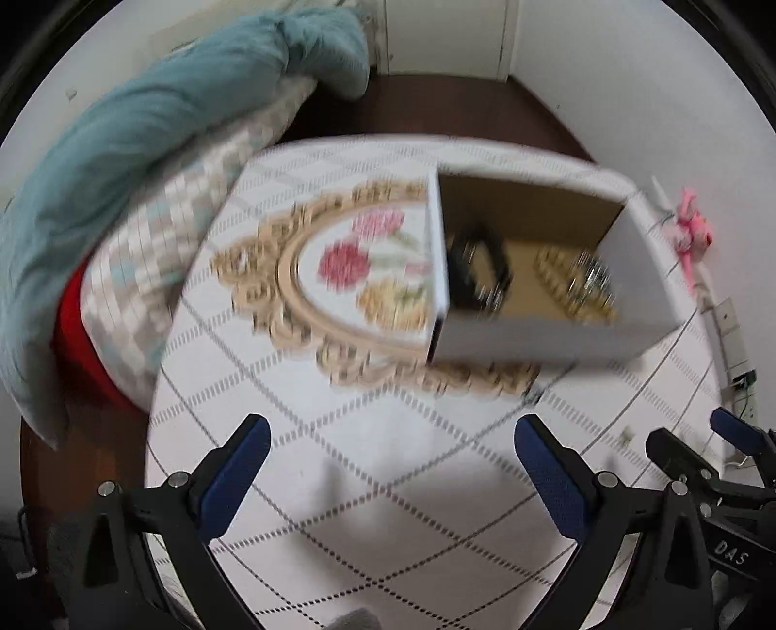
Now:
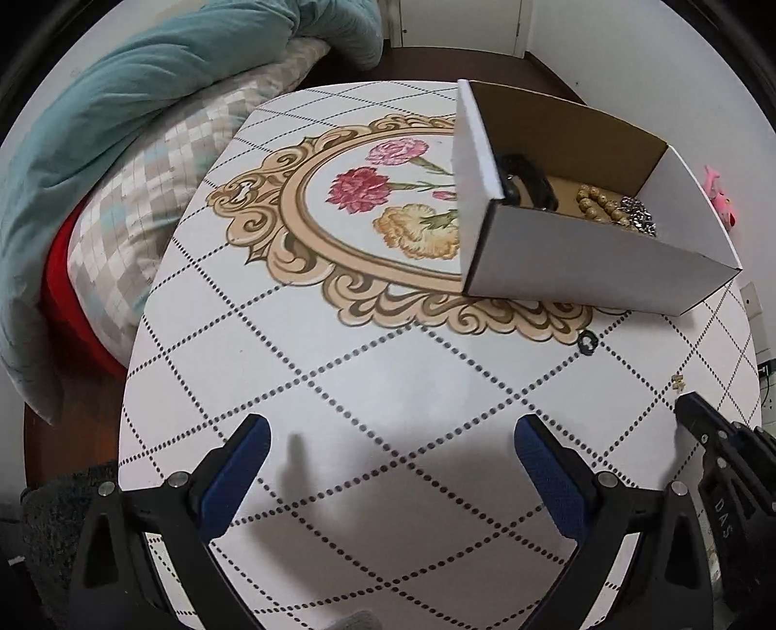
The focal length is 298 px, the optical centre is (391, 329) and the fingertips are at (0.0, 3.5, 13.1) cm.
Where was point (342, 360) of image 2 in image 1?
[334, 414]
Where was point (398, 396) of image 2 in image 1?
[378, 442]
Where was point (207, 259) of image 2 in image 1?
[215, 321]
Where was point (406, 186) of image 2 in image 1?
[384, 262]
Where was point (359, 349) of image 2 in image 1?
[347, 404]
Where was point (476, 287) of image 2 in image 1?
[437, 357]
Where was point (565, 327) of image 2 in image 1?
[514, 380]
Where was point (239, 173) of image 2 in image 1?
[238, 239]
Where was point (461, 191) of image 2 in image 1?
[429, 267]
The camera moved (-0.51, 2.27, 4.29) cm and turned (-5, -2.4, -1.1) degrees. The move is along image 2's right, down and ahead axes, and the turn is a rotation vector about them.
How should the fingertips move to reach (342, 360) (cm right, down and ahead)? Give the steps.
Same point in image 1: (334, 414)
Lens distortion: too large to triangulate
Estimated depth ≈ 14.6 cm
Right of the camera = (x - centre x) × depth / focal length = (342 - 391) × 14.6 / 298 = -2.4 cm
Down from the camera = (y - centre y) × depth / focal length = (360 - 329) × 14.6 / 298 = 1.5 cm
From the fingertips = (right, down, depth) - fingertips = (-2.4, 1.5, 14.6) - (0.0, 3.5, 13.1) = (-2.4, -2.0, 1.5) cm
Would closing now pinch that exact spot? no
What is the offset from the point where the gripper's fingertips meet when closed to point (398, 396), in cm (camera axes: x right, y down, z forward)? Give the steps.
Same point in image 1: (378, 442)
Lens distortion: too large to triangulate
Estimated depth ≈ 13.8 cm
Right of the camera = (x - centre x) × depth / focal length = (398 - 391) × 13.8 / 298 = 0.3 cm
Down from the camera = (y - centre y) × depth / focal length = (396 - 329) × 13.8 / 298 = 3.1 cm
From the fingertips = (right, down, depth) - fingertips = (0.3, 3.1, 13.8) - (0.0, 3.5, 13.1) = (0.3, -0.4, 0.7) cm
Would closing now pinch that exact spot? maybe
